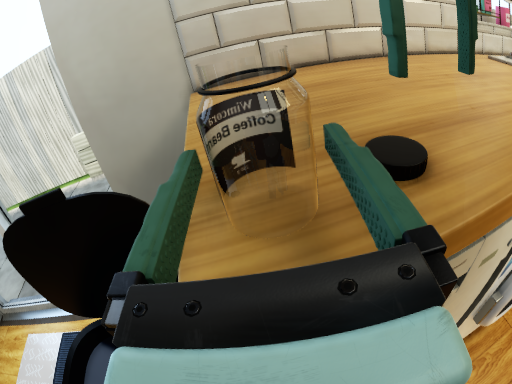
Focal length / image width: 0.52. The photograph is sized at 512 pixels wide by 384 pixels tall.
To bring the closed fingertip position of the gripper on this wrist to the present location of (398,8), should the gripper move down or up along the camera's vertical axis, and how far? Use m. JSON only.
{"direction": "up", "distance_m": 0.117}

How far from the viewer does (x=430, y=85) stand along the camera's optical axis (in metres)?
0.41

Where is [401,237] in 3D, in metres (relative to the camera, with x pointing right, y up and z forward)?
(0.047, -0.015, 0.076)

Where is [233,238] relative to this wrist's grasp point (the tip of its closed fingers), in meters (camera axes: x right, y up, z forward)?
(-0.019, -0.062, 0.024)

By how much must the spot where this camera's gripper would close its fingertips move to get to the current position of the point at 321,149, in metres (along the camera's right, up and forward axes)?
(0.066, 0.017, 0.106)

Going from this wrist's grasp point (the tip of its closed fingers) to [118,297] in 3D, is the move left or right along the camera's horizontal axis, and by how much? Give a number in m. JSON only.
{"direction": "left", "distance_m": 0.048}

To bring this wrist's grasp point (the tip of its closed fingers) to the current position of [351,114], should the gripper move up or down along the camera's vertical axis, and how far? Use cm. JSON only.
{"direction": "up", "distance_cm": 7.8}

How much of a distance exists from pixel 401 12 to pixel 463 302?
500 mm

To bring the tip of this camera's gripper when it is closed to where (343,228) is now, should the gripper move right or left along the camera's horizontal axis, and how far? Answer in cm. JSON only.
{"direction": "right", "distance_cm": 5.7}

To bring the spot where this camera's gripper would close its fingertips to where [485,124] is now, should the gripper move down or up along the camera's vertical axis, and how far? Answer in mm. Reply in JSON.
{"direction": "up", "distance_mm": 63}

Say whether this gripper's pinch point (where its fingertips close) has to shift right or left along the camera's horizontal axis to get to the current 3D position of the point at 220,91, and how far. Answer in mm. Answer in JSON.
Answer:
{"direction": "left", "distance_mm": 21}

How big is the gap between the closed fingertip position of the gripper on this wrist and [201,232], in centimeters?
8.3

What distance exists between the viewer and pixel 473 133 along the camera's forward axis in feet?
0.80

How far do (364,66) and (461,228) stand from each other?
0.58 meters

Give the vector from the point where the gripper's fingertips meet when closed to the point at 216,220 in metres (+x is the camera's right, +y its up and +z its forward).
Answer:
(-0.035, -0.051, 0.045)

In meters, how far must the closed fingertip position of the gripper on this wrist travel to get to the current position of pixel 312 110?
0.24

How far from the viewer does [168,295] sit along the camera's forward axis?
63mm

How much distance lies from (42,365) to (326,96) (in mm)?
1765

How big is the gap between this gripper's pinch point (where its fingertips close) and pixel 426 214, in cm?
12.9

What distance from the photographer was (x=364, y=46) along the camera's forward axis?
2.218ft
